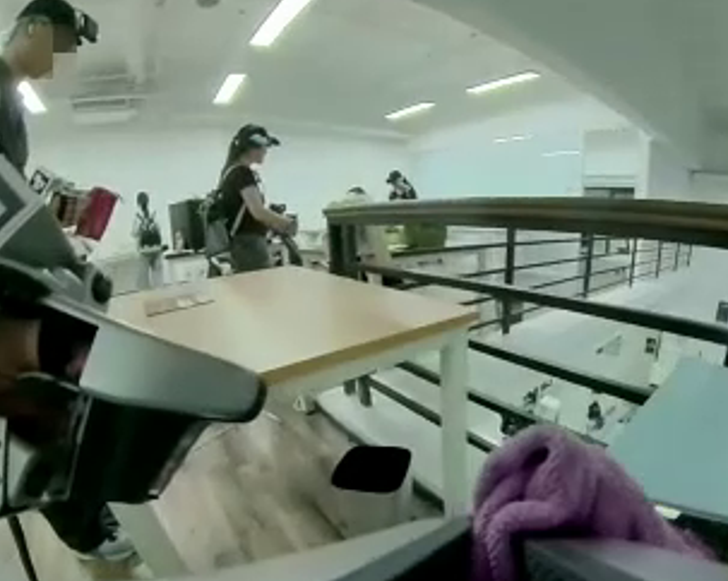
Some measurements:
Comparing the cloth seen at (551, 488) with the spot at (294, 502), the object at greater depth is the spot at (294, 502).
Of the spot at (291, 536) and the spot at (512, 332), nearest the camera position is the spot at (291, 536).
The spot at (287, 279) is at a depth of 141 centimeters.
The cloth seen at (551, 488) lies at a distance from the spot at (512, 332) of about 277 centimeters.
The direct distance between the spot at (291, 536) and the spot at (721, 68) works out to 536 centimeters.
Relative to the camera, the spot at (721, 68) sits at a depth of 240 centimeters.
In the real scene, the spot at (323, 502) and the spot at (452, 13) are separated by 260 centimeters, point to point.
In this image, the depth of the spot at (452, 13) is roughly 190 centimeters.
